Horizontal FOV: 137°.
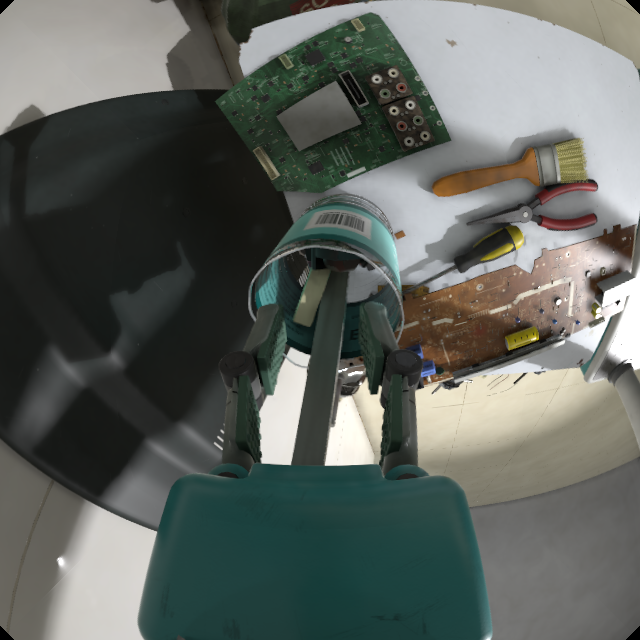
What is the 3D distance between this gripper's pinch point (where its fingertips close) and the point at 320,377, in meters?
0.035

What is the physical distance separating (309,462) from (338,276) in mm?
133

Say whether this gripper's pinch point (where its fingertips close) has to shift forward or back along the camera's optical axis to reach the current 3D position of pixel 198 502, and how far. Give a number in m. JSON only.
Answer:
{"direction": "back", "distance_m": 0.093}

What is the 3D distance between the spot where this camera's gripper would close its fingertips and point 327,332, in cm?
4.0

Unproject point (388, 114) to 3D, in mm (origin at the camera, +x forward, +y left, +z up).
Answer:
(160, -53, 160)

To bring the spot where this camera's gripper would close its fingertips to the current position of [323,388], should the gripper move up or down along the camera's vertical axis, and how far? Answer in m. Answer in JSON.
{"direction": "down", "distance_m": 0.032}

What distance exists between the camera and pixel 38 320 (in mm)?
95

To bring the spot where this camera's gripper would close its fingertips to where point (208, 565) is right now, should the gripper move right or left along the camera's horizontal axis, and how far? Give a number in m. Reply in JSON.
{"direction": "left", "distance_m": 0.022}

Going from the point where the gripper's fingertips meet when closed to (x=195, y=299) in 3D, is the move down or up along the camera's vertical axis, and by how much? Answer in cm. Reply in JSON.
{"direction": "up", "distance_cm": 2.6}

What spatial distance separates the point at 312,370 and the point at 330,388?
0.016m

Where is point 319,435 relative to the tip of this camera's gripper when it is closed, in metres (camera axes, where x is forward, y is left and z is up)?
(0.004, 0.001, -0.056)

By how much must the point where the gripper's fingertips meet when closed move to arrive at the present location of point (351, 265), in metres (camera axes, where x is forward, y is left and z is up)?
(0.032, -0.019, 0.044)

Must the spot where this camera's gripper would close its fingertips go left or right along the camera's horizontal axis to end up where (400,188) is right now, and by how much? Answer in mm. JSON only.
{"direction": "right", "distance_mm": 70}

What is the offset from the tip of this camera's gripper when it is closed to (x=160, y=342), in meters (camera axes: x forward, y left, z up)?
(0.037, 0.119, -0.008)

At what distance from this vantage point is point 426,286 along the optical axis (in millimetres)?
268

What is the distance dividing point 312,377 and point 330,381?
0.011 metres

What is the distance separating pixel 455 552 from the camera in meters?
0.032

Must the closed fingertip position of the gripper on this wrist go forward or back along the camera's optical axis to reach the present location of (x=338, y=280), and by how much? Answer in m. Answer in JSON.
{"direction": "forward", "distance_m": 0.063}

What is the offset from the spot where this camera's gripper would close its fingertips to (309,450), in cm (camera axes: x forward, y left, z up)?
(0.0, 0.7, -6.4)

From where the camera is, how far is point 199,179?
0.205m
